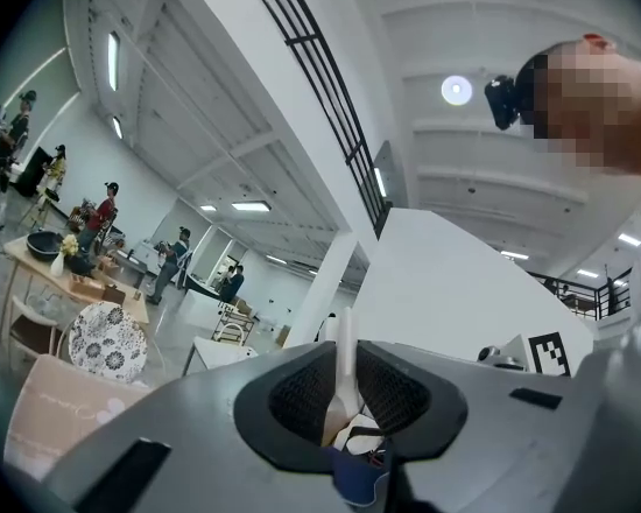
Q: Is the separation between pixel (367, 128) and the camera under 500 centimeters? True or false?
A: true
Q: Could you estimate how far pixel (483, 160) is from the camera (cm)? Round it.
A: That's 310 centimeters.
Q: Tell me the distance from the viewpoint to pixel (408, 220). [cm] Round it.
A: Estimated at 313 centimeters.
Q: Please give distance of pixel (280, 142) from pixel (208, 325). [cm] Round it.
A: About 407 centimeters.
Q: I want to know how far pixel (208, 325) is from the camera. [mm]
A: 3674 millimeters.
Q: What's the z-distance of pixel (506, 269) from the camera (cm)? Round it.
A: 189 centimeters or so.
